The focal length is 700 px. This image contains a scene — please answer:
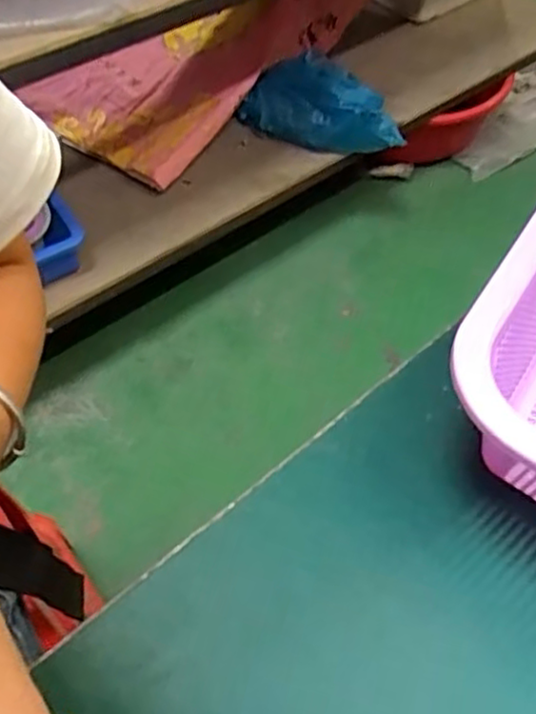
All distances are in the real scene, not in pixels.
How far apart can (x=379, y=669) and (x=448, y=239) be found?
3.846 ft

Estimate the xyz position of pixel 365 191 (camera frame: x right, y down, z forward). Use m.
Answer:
(0.194, -0.331, 1.376)

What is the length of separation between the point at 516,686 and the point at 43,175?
277mm

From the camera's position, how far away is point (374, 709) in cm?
26.9

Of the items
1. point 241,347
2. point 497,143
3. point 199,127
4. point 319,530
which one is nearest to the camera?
point 319,530

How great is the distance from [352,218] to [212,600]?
3.690 feet

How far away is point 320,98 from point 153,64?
329 mm

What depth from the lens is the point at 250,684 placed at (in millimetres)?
270

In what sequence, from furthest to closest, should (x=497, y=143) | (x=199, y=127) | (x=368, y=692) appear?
(x=497, y=143) → (x=199, y=127) → (x=368, y=692)

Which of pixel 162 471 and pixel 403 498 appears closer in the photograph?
pixel 403 498

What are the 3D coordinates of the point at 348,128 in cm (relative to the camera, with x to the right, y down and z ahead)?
(13.1, -37.0, 110.9)

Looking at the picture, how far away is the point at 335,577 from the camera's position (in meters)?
0.292

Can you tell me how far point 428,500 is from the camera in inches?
12.11

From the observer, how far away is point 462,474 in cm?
31.4

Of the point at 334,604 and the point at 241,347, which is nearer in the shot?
the point at 334,604

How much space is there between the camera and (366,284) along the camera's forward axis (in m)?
1.278

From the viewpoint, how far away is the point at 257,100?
3.826 ft

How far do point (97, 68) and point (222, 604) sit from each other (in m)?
1.174

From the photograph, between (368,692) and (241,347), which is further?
(241,347)

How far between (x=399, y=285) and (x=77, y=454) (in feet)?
2.073

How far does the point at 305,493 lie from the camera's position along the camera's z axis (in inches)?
12.03

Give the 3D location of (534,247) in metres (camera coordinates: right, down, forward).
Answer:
(0.108, -0.045, 0.280)

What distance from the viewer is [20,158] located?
0.277 m
